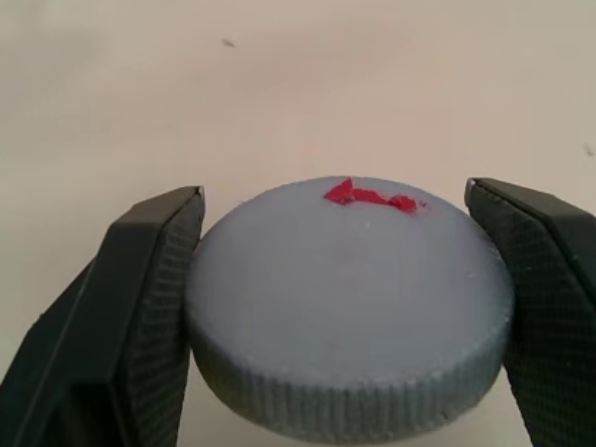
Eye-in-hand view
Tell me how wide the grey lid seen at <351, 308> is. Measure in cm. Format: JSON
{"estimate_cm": 4.3}
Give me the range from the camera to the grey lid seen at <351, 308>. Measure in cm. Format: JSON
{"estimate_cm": 7.4}
